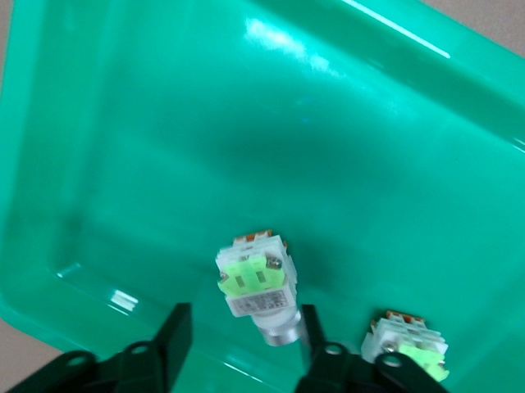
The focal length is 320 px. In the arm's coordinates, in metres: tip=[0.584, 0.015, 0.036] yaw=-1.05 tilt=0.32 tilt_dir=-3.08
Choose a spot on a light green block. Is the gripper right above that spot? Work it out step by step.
Light green block: pixel (255, 288)
Where the gripper would land: (249, 305)
Offset right in the picture ≈ 0.004 m
Offset up in the picture ≈ 0.011 m
Picture right, in the arm's axes = (cos(yaw), sin(yaw)) = (cos(-1.05), sin(-1.05)) = (0.498, -0.867)
Picture up, in the arm's axes = (-sin(yaw), cos(yaw)) = (0.867, 0.498)
Move = offset right × picture right + offset up × picture up = 0.004 × (0.498, -0.867) + 0.011 × (0.867, 0.498) = (0.012, 0.002) m
New position = tip + move = (0.584, 0.015) + (0.012, 0.002) = (0.596, 0.017) m
Length of the move = √(0.012² + 0.002²) = 0.012 m
Lined up (within 0.02 m)? 0.012 < 0.02, so yes
